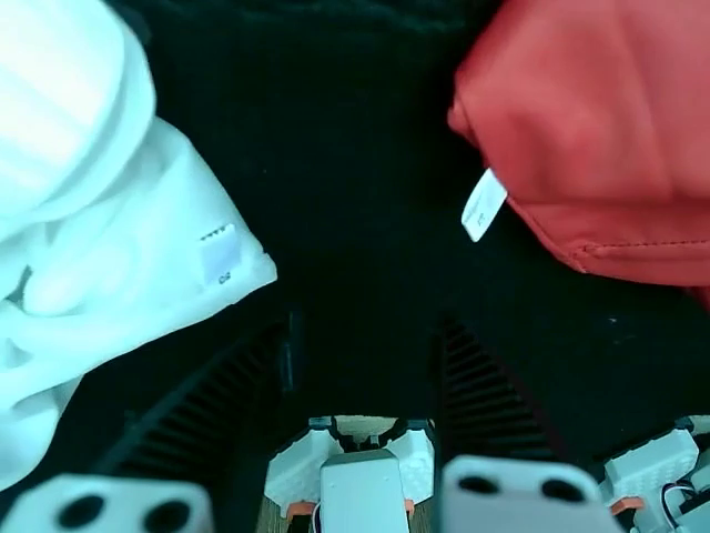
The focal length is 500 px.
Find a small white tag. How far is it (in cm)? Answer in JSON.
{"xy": [217, 244], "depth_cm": 14.0}
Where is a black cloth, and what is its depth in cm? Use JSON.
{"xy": [312, 104], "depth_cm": 14.5}
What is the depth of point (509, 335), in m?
0.218
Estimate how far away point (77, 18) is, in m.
0.088
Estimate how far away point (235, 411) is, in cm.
9.7
